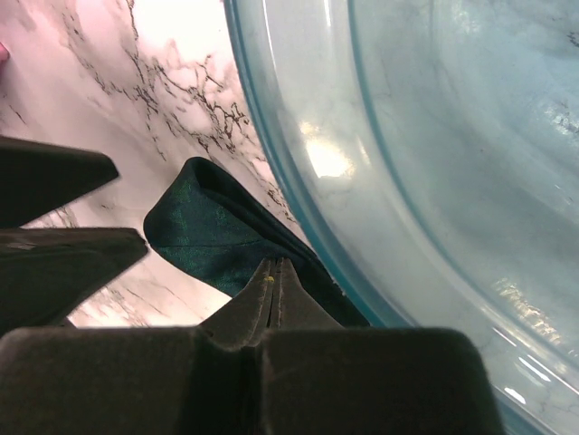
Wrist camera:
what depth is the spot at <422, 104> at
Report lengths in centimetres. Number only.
11.5
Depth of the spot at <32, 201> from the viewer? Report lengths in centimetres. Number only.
13.9
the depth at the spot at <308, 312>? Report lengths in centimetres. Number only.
8.9
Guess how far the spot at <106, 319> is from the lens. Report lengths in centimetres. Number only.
23.1
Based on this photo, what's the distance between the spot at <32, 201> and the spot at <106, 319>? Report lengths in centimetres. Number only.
11.9
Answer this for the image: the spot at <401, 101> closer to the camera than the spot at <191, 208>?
yep
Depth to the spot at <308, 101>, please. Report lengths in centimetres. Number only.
12.9
